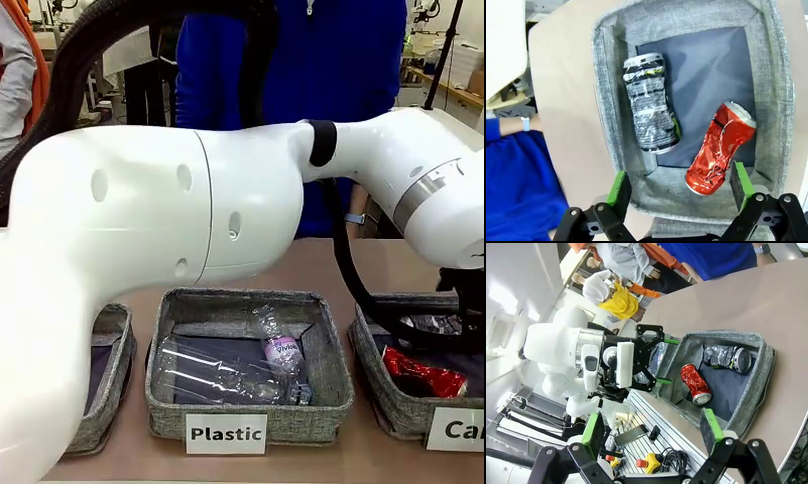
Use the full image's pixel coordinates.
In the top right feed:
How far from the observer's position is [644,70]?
22.7cm

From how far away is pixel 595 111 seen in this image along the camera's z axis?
345 millimetres

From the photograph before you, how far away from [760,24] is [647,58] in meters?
0.154

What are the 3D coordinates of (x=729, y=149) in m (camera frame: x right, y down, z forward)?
(0.101, 0.035, 0.209)

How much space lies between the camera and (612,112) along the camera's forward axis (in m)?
0.246

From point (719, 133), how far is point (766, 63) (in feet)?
0.367

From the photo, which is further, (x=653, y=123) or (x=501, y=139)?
(x=501, y=139)

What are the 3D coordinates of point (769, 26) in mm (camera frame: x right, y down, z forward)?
(126, -97, 140)

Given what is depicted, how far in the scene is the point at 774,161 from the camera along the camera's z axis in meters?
0.191

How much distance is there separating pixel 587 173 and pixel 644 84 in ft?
0.916

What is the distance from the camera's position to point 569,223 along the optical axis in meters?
0.080

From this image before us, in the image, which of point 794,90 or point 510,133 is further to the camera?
point 510,133

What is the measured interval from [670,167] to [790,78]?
22.3 centimetres

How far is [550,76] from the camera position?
384 millimetres

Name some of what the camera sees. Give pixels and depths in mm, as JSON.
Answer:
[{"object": "red can", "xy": [718, 148], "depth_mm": 215}, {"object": "dark can", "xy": [650, 103], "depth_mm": 241}, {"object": "basket", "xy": [778, 100], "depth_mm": 157}]

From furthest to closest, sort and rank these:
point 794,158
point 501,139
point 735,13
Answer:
point 501,139 > point 794,158 > point 735,13

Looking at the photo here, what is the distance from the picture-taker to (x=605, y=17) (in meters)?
0.204

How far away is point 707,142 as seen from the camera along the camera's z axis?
0.229 m
